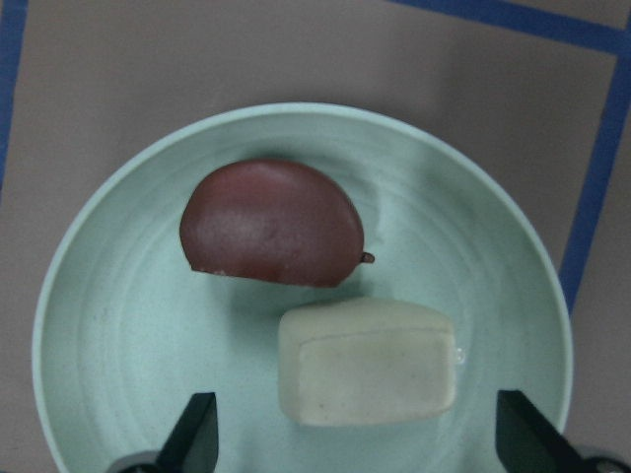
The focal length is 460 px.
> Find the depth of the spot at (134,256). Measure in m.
0.180 m.
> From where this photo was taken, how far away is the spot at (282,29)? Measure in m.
0.178 m.
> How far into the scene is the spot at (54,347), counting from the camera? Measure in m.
0.173 m.
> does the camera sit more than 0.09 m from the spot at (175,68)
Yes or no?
Yes.
